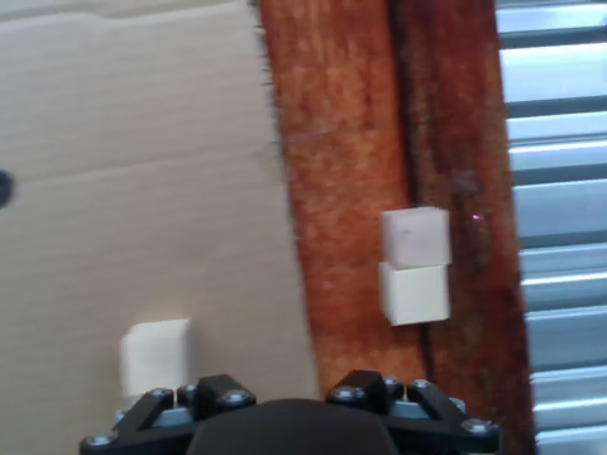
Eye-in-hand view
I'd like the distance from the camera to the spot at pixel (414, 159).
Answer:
289 mm
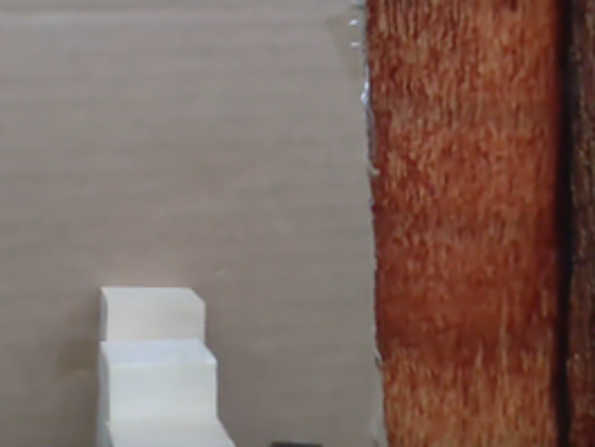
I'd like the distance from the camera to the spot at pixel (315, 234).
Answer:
346 mm
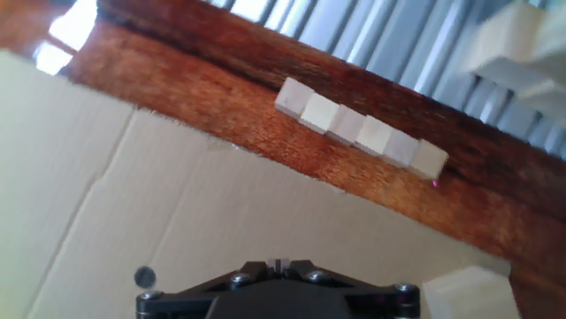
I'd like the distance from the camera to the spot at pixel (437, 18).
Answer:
427 mm
